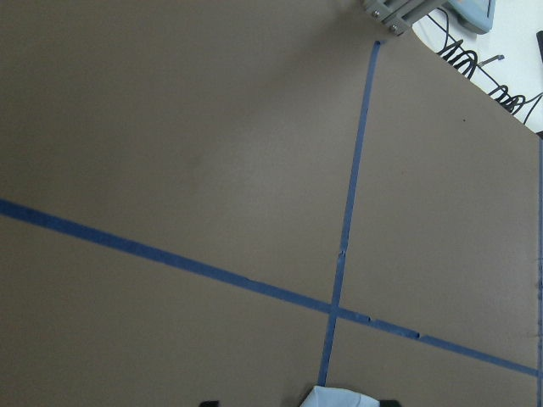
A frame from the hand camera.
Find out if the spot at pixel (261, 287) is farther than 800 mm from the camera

no

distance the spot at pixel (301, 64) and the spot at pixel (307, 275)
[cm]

approximately 22.5 cm

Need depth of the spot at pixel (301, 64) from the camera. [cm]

approximately 42.7 cm

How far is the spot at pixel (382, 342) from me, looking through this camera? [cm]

approximately 41.7 cm

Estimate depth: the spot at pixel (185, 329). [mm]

approximately 311 mm

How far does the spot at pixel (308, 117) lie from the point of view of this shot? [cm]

approximately 41.9 cm

